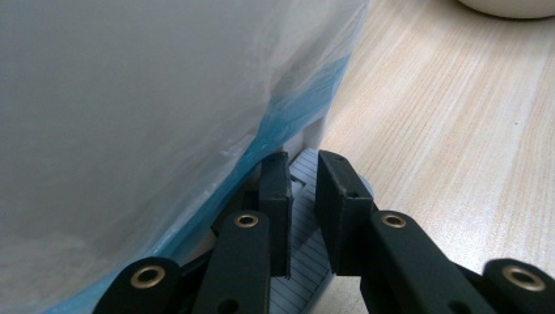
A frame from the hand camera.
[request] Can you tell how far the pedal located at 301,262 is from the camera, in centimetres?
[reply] 8.7
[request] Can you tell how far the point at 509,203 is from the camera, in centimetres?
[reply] 11.8
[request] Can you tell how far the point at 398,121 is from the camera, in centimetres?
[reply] 15.0
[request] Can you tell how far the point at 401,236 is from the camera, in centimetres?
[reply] 6.2
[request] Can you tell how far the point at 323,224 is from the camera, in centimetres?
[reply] 8.7
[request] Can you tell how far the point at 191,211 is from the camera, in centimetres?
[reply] 8.6
